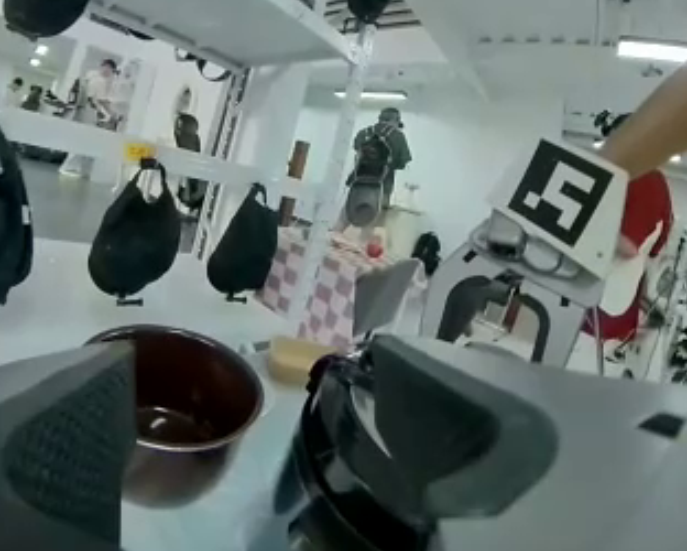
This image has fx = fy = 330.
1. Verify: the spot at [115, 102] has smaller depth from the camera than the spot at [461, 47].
no
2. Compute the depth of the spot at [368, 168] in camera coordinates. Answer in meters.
2.87 m
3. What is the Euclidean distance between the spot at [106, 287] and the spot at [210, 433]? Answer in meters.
0.32 m
